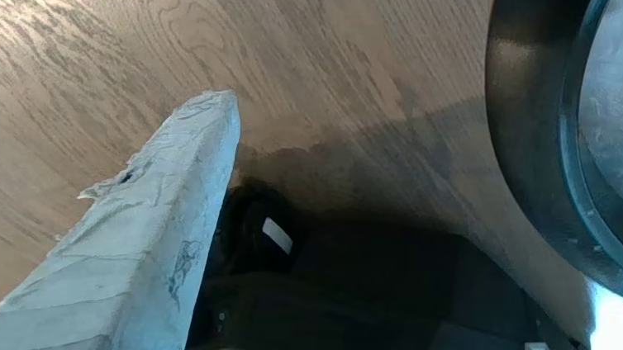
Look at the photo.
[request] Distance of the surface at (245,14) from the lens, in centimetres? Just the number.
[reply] 51.9
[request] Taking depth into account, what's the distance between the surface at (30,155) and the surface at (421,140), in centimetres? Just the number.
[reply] 53.5
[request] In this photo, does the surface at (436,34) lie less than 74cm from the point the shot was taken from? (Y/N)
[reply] Y
